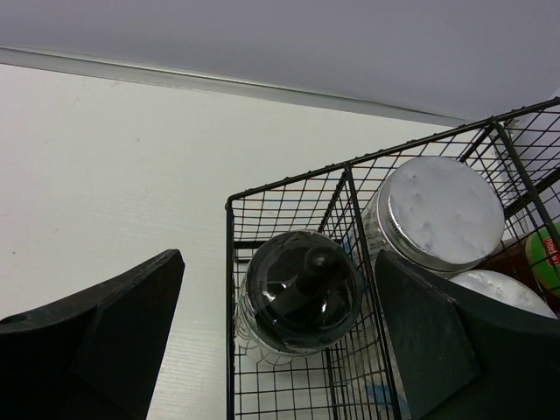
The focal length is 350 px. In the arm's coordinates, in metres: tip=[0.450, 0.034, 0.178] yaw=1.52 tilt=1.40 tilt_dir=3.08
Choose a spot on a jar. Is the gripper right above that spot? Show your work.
Jar: at (300, 290)
Spot straight below the gripper: (272, 278)
Error right in the image ≈ 0.013 m
Error up in the image ≈ -0.006 m
Image right, in the arm's axes = (cos(yaw), sin(yaw)) = (cos(1.52), sin(1.52)) = (0.051, 0.999)
Image up, in the arm's axes = (-sin(yaw), cos(yaw)) = (-0.999, 0.051)
Move = error right * image right + error up * image up = 0.013 * (0.051, 0.999) + (-0.006) * (-0.999, 0.051) = (0.007, 0.013) m
Target = tip + move = (0.450, 0.034) + (0.007, 0.013) = (0.457, 0.047) m
Length of the move = sqrt(0.007^2 + 0.013^2) = 0.015 m
Lined up (within 0.02 m)? 0.015 < 0.02, so yes
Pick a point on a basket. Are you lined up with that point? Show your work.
Basket: at (324, 385)
Spot straight below the gripper: (272, 278)
Error right in the image ≈ 0.055 m
Error up in the image ≈ -0.037 m
Image right, in the arm's axes = (cos(yaw), sin(yaw)) = (cos(1.52), sin(1.52)) = (0.051, 0.999)
Image up, in the arm's axes = (-sin(yaw), cos(yaw)) = (-0.999, 0.051)
Move = error right * image right + error up * image up = 0.055 * (0.051, 0.999) + (-0.037) * (-0.999, 0.051) = (0.040, 0.053) m
Target = tip + move = (0.450, 0.034) + (0.040, 0.053) = (0.490, 0.087) m
Length of the move = sqrt(0.040^2 + 0.053^2) = 0.066 m
Lined up (within 0.02 m)? 0.066 >= 0.02, so no
